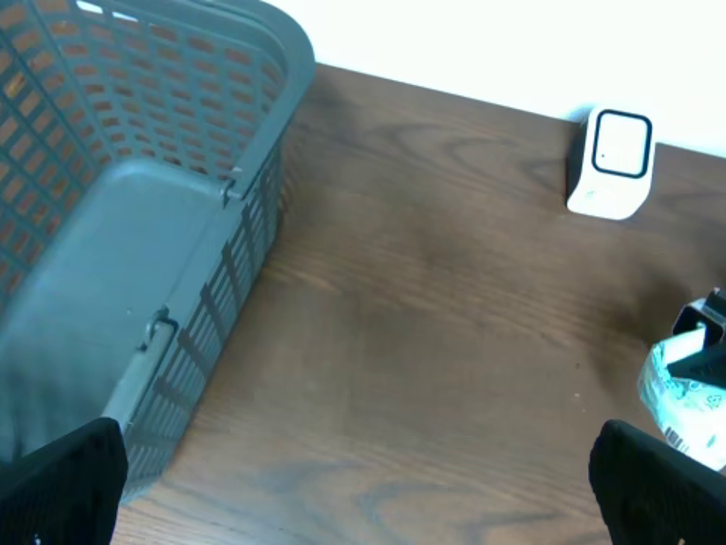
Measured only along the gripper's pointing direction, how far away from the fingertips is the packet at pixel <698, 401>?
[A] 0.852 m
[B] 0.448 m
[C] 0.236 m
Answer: [C] 0.236 m
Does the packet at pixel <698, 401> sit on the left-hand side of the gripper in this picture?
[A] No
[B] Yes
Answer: [A] No
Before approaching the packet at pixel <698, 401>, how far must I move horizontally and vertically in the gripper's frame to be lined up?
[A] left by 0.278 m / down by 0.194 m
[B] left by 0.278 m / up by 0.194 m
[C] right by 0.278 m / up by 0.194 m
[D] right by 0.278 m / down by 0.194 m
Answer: [D] right by 0.278 m / down by 0.194 m
